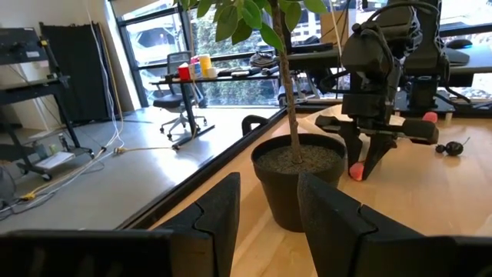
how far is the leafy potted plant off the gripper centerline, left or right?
Right by 48 mm.

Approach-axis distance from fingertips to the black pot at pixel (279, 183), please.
About 154 mm.

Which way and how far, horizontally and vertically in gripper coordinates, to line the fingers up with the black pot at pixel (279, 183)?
Right by 25 mm, then down by 87 mm.

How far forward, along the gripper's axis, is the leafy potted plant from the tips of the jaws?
About 207 mm.

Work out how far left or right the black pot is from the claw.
Right by 25 mm.

